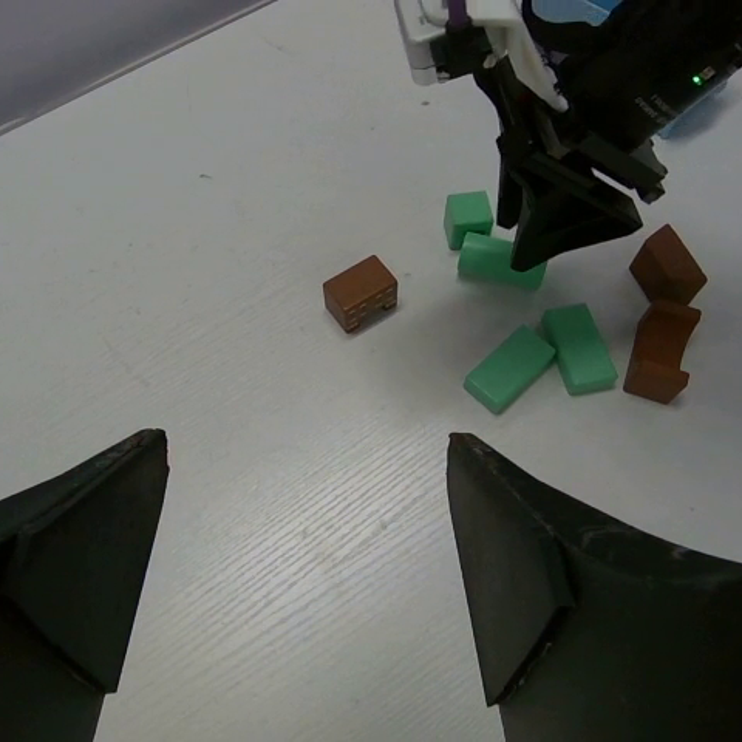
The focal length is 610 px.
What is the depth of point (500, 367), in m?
0.402
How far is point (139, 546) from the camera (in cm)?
13.0
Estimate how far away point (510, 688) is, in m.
0.096
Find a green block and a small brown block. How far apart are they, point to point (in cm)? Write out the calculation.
Green block: at (524, 356), depth ~ 40.4 cm
Small brown block: at (362, 292), depth ~ 41.8 cm
Offset in the image plane ~ 11.6 cm
Depth offset = 41.8 - 40.4 = 1.4 cm
Straight-line distance = sqrt(offset in the image plane**2 + depth offset**2) = sqrt(11.6**2 + 1.4**2) = 11.7 cm
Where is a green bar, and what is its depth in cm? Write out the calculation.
Position in the image: (486, 255)
Opposite edges: (498, 282), (507, 241)
Span in pixels = sqrt((507 - 498)**2 + (282 - 241)**2) = 42 px
True span ~ 2.9 cm
Depth = focal length * true span / span in pixels = 610 * 2.9 / 42 = 42.1 cm
